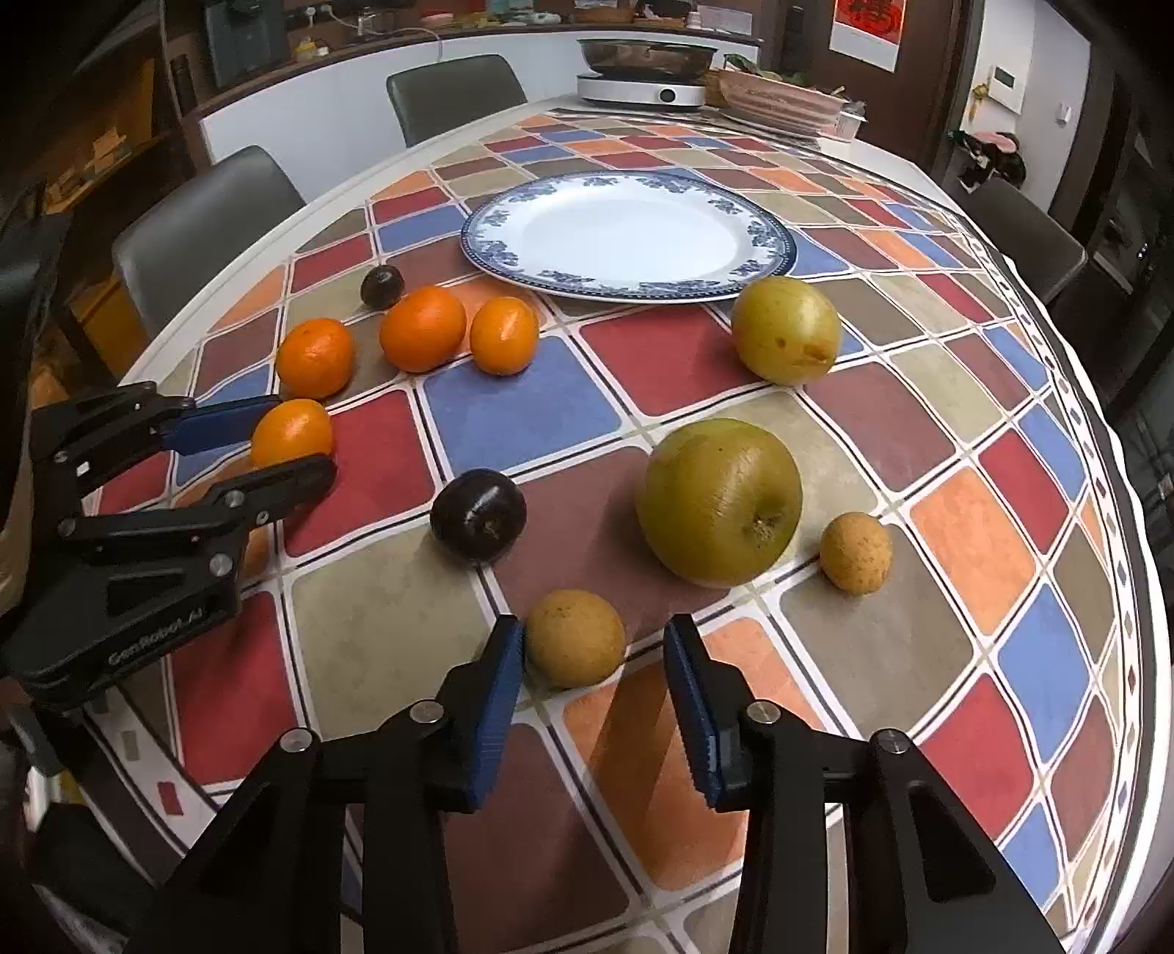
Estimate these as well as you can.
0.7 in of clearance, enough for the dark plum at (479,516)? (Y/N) N
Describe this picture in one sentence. Two black grippers reach over a table with a colourful tiled pattern, where various fruits lie around a blue and white plate.
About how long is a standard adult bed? About two metres
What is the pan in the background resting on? A white cooker with a dark knob
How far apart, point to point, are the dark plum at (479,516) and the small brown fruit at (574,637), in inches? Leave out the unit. 1.8
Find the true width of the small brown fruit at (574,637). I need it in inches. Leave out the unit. 1.1
